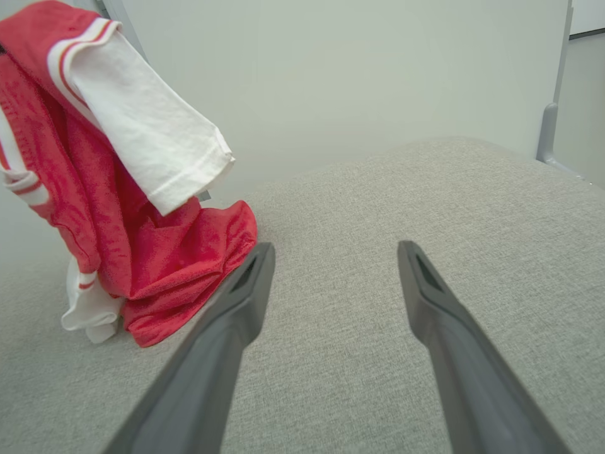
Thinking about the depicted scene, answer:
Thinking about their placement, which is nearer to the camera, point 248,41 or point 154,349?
point 154,349

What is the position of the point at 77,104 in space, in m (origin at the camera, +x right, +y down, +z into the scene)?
(-0.148, -0.081, 0.210)

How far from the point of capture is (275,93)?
0.69 meters

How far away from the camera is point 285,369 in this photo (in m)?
0.21

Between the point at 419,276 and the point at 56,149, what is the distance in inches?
9.60

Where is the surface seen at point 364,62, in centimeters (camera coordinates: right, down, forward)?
(13.8, -36.6, 67.8)

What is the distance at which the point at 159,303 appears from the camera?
0.25 meters

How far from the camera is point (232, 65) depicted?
2.128 feet

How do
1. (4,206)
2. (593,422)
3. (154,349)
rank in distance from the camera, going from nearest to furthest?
(593,422) → (154,349) → (4,206)

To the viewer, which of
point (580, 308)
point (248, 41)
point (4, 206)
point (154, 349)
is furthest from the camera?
point (4, 206)

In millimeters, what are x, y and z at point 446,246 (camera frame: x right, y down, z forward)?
(125, 17, 261)

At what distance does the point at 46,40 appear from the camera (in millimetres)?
201

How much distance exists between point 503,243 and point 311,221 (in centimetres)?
18.4

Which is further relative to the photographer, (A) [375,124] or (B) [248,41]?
(A) [375,124]

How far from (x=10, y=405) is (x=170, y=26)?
2.078 feet

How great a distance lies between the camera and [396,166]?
1.372ft

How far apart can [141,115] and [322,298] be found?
0.611ft

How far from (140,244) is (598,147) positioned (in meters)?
1.32

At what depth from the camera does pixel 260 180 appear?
0.79 m

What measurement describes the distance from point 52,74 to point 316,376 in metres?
0.25

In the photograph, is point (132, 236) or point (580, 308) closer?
point (580, 308)

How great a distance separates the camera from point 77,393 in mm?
229

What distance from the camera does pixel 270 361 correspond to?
8.40 inches
